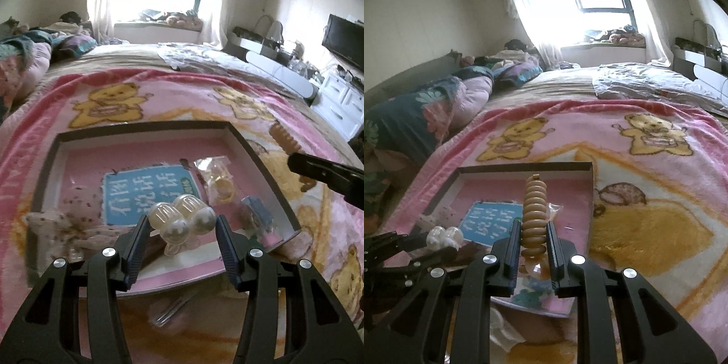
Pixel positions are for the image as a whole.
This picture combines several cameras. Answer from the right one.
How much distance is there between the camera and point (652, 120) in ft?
1.290

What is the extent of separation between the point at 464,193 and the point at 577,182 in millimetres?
243

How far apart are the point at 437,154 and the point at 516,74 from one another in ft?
3.031

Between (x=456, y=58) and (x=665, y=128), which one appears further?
(x=456, y=58)

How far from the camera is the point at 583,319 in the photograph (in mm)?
44

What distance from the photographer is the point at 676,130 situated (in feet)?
1.125

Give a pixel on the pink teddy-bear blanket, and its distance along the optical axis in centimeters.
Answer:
(660,202), 22.5 centimeters

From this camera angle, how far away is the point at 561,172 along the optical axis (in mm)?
296

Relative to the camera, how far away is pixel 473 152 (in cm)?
48.1

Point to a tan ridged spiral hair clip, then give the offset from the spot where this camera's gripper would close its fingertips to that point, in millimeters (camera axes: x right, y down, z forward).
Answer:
(534, 212), offset (1, -16, -8)

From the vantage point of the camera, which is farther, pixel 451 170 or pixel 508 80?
pixel 508 80

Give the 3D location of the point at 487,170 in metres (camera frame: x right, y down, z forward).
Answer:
(-0.122, -0.023, 0.344)

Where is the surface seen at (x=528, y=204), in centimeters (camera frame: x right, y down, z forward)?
(-1.3, 1.7, 12.7)

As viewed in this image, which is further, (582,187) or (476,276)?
(582,187)

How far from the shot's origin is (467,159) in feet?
1.498

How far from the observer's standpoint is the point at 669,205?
8.47 inches

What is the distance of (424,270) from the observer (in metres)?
0.112

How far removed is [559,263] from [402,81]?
5.973ft

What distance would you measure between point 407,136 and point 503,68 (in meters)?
1.049
